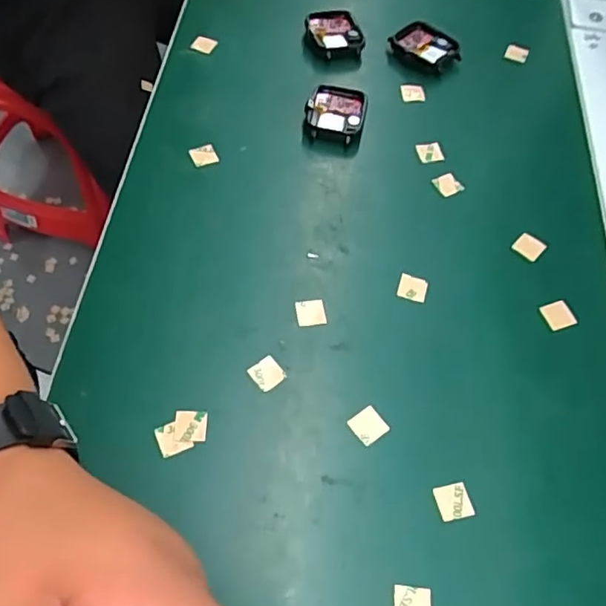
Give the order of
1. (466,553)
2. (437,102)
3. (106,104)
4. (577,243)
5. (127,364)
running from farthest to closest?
(106,104)
(437,102)
(577,243)
(127,364)
(466,553)

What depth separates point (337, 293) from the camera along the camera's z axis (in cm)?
32.0

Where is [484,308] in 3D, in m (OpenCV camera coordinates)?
(0.102, 0.003, 0.325)

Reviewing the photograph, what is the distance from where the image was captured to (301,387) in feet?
0.947

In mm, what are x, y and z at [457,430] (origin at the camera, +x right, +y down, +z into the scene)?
(78, 64, 287)

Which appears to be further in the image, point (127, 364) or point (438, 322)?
point (438, 322)

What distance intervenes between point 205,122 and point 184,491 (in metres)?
0.239

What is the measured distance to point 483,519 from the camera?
0.862 ft

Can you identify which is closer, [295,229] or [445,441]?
[445,441]

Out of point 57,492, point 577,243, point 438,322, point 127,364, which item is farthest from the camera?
point 577,243

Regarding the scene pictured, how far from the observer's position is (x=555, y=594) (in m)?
0.250

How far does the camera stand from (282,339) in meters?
0.301

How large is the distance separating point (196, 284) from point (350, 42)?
0.230m

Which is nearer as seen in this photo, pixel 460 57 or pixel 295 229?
pixel 295 229

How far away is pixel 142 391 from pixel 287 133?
0.648ft

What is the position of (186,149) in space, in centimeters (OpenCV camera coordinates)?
(-7.6, -9.9, 36.6)

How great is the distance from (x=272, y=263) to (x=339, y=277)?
39mm

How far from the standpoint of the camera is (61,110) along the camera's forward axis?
0.754 metres

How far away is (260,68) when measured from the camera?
0.406 metres

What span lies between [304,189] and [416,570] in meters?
0.220

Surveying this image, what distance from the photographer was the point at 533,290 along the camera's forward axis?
33.4 centimetres

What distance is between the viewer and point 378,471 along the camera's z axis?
0.889ft

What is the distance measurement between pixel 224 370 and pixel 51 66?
0.620 metres
